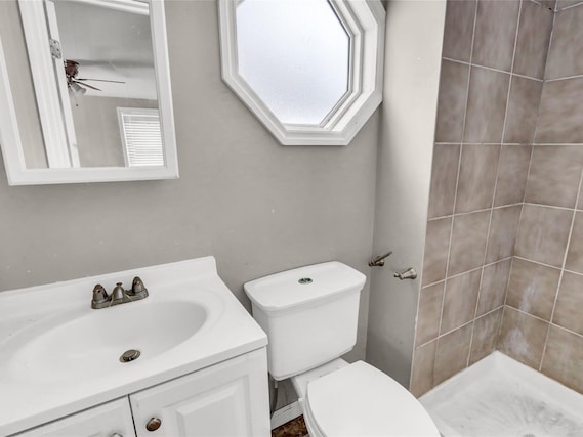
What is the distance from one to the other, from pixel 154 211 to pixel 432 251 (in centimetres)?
109

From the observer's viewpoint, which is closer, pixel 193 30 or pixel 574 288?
pixel 193 30

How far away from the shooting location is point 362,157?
142cm

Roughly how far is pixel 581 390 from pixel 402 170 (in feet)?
4.59

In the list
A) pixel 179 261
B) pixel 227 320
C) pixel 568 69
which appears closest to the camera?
pixel 227 320

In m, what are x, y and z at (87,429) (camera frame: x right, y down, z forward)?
(-0.42, 0.44, 0.67)

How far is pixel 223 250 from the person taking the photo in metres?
1.22

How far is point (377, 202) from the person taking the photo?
1.50 metres

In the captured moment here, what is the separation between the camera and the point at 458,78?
1182mm

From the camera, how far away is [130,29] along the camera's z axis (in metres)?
0.93

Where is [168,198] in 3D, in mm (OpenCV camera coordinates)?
(-413, -69, 1087)

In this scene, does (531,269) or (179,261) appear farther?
(531,269)

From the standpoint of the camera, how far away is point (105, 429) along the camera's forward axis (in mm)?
691

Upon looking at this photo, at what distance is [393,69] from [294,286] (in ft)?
3.23

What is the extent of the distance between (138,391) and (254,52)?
44.3 inches

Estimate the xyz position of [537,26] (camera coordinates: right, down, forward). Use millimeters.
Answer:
(1080, -845, 1349)

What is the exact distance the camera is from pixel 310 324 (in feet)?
3.91

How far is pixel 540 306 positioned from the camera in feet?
5.18

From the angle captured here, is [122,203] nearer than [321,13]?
Yes

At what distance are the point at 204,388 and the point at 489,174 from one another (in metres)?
1.40

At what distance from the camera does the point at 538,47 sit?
1386 millimetres

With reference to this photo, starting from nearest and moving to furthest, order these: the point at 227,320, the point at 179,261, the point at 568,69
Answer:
the point at 227,320, the point at 179,261, the point at 568,69

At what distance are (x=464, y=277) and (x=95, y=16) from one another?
1697 mm
